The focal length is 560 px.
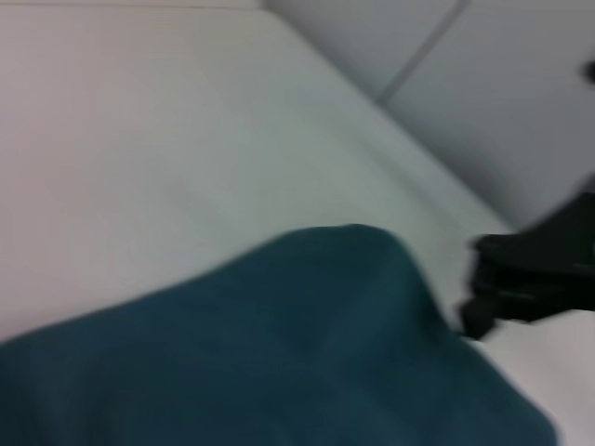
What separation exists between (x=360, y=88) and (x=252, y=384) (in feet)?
1.89

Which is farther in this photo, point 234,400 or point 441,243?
point 441,243

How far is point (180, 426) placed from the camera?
250 millimetres

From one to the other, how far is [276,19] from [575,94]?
38.7 cm

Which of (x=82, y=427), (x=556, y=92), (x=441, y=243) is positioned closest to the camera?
(x=82, y=427)

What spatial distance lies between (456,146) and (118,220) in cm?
53.5

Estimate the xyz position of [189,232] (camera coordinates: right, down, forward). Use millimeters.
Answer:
(-65, 4, 359)

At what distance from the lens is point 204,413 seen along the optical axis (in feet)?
0.86

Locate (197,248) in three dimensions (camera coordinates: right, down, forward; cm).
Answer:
(-5.8, 1.4, 35.3)

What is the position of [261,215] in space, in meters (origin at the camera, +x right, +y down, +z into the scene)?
(-0.022, -0.009, 0.419)

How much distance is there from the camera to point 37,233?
29.2 cm

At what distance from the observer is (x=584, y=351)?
1.896 ft

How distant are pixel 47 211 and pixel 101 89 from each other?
0.471 ft

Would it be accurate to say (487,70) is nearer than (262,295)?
No

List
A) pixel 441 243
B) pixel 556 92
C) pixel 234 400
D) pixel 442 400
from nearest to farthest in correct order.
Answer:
1. pixel 234 400
2. pixel 442 400
3. pixel 441 243
4. pixel 556 92

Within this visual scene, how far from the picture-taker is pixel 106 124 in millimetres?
390

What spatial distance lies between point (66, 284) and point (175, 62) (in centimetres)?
29.1

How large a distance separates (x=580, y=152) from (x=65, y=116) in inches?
23.01

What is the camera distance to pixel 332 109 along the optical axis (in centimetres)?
65.3

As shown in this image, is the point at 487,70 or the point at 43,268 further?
the point at 487,70

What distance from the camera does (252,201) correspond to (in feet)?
1.40

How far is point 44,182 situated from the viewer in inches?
12.58

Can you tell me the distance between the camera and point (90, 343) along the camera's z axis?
0.862 feet
